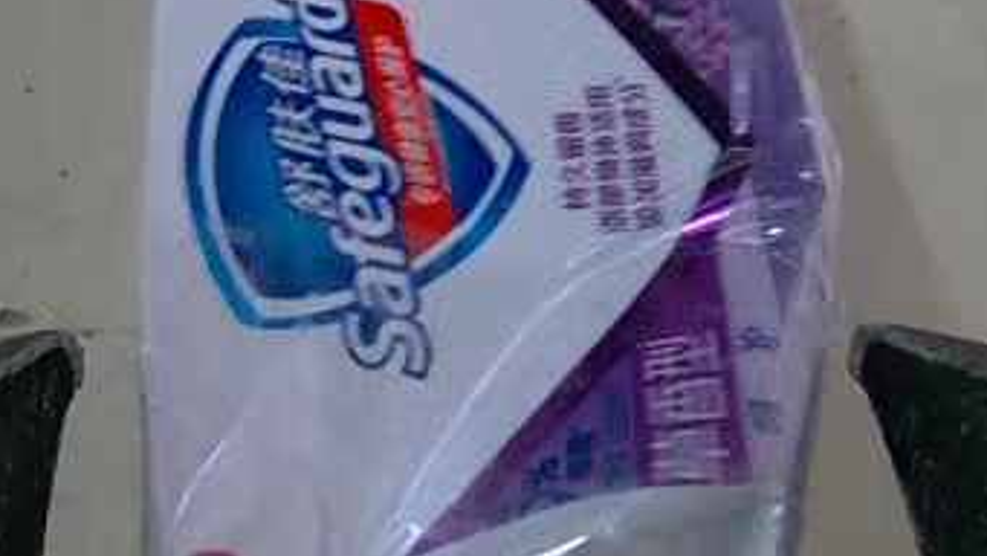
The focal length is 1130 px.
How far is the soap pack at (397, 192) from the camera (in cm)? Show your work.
True size ≈ 5.9 cm
Opposite edges: (146, 192), (835, 192)
Size in the image = 835 - 146 = 689 px
Depth = focal length * true size / size in the image = 1130 * 5.9 / 689 = 9.7 cm
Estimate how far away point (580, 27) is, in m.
0.103
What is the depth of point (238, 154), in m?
0.096
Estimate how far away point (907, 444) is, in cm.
9.5
